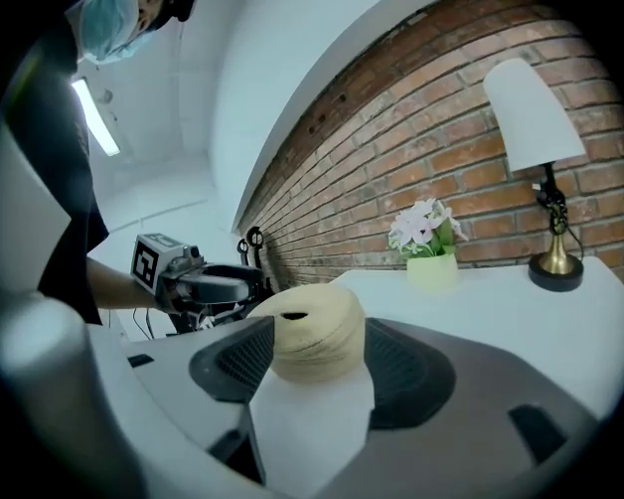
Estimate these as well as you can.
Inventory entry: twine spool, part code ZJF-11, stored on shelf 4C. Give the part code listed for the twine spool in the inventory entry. ZJF-11
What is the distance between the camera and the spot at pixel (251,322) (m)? Looks like 0.084 metres.
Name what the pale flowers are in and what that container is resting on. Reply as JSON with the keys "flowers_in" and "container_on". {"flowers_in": "a pale yellow pot", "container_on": "a white table"}
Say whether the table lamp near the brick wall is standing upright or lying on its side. The table lamp is standing upright.
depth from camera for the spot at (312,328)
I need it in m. Estimated at 0.196 metres.
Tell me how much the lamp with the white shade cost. The photo doesn't show what the lamp cost, so I can't tell.
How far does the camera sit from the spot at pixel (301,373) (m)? Maybe 0.190 metres.
